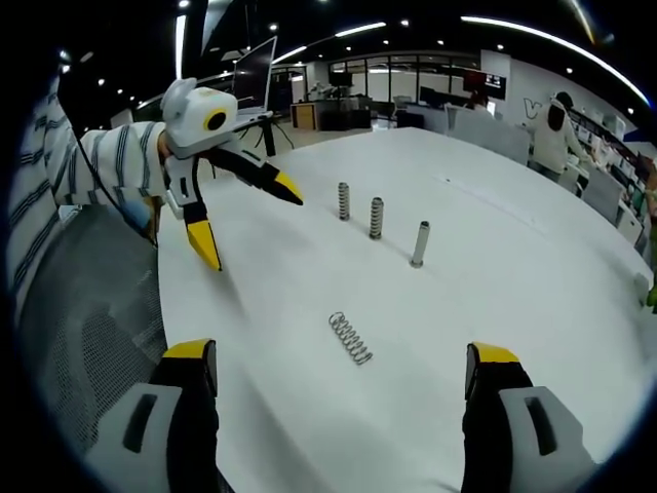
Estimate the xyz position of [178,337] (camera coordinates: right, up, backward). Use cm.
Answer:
(-17.9, -9.7, -18.3)

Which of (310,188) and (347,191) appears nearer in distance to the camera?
(347,191)

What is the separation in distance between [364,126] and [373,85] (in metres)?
1.430

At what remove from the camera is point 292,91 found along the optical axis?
4.656 metres

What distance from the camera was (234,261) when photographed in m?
0.272

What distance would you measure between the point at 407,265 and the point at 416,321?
78 mm

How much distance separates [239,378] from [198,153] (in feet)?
0.757

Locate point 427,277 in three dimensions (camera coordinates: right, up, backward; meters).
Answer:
(0.104, -0.030, -0.235)

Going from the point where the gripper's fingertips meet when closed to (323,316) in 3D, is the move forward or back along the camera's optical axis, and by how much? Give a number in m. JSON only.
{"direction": "forward", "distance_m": 0.081}

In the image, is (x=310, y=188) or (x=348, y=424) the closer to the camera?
(x=348, y=424)

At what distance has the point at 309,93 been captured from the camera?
14.708 ft

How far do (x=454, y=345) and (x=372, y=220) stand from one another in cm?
17.7

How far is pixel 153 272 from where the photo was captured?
27.6 cm

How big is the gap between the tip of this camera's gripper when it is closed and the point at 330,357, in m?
0.058

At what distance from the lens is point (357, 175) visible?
1.526 feet

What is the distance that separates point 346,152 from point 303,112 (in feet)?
16.118

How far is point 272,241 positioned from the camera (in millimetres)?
298

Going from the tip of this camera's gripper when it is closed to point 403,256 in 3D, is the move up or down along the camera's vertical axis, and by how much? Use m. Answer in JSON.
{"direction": "up", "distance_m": 0.056}

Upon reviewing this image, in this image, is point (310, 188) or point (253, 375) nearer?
point (253, 375)

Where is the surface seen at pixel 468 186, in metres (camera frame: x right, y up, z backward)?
(0.304, 0.150, -0.422)

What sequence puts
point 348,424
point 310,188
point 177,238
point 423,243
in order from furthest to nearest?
1. point 310,188
2. point 177,238
3. point 423,243
4. point 348,424

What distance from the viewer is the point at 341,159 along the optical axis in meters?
0.556

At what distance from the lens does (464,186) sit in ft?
1.378

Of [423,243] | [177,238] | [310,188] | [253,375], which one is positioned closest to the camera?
[253,375]

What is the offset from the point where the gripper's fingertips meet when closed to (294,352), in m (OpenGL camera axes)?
(-0.042, -0.029, -0.052)

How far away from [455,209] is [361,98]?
17.659ft

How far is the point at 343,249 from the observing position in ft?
0.916
